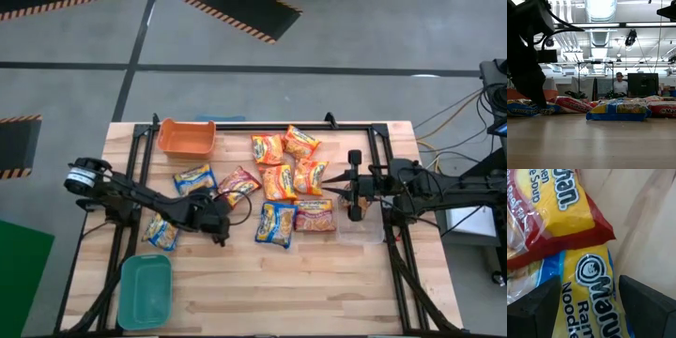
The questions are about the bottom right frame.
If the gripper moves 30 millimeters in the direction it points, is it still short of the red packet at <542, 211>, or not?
No

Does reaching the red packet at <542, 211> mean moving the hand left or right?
Left

